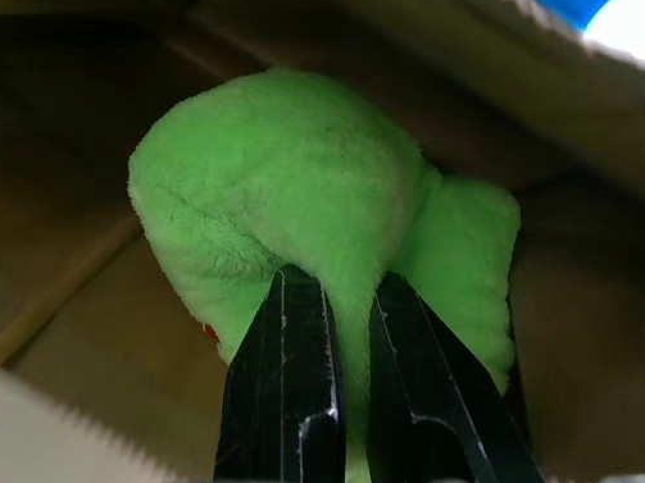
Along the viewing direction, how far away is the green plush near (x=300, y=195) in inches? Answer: About 3.5 inches from the camera.
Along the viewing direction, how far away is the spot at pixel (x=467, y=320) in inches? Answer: About 4.5 inches from the camera.
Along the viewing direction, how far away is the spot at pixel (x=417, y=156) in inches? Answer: About 4.5 inches from the camera.
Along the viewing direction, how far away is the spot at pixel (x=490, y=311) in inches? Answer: About 4.6 inches from the camera.
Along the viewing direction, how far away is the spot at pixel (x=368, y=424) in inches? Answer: About 3.0 inches from the camera.
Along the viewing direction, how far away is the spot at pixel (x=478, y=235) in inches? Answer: About 4.9 inches from the camera.
